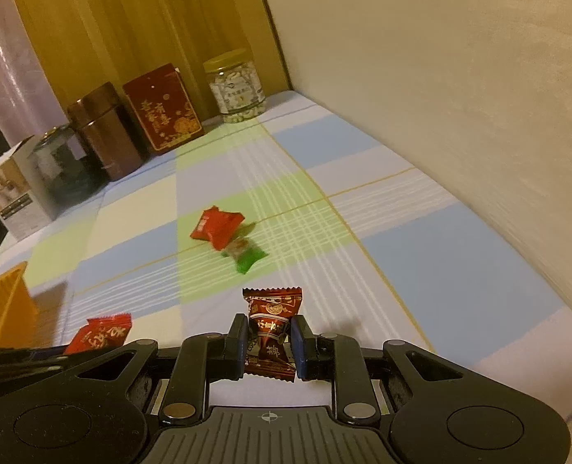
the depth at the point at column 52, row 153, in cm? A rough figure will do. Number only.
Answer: 48
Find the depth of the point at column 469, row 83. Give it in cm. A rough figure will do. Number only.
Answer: 20
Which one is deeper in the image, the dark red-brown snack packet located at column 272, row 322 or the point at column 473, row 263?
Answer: point at column 473, row 263
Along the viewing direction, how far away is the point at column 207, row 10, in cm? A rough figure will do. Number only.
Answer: 51
